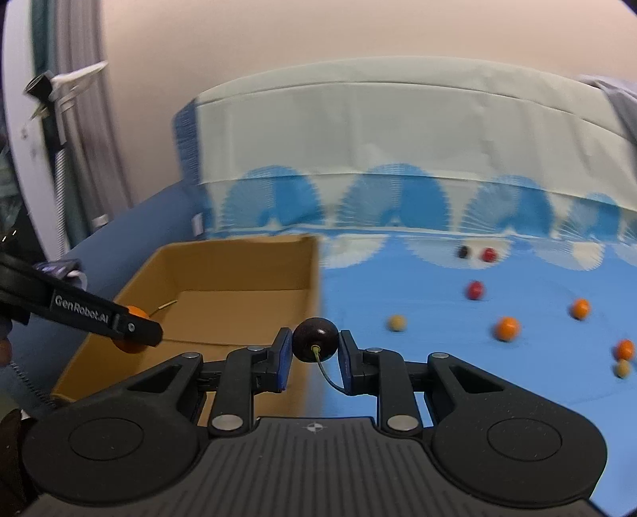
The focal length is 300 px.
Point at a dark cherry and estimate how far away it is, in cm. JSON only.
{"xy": [316, 338], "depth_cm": 13.4}
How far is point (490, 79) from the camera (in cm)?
50.4
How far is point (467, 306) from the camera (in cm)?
45.9
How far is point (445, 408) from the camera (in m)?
0.069
